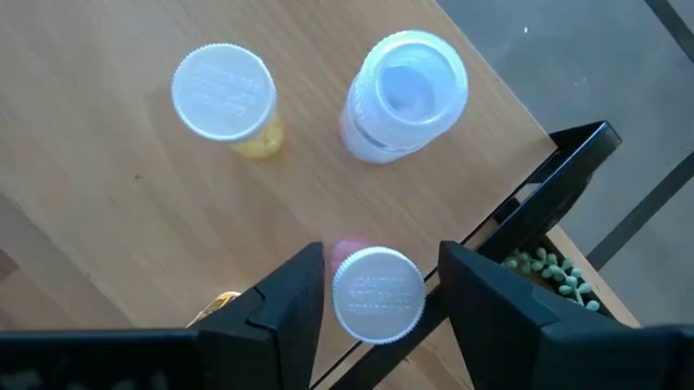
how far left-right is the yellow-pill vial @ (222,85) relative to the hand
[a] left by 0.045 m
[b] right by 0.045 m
a

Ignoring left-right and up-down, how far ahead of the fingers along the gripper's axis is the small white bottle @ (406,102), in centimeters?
0.7 cm.

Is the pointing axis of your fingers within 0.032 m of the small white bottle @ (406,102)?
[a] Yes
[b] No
b

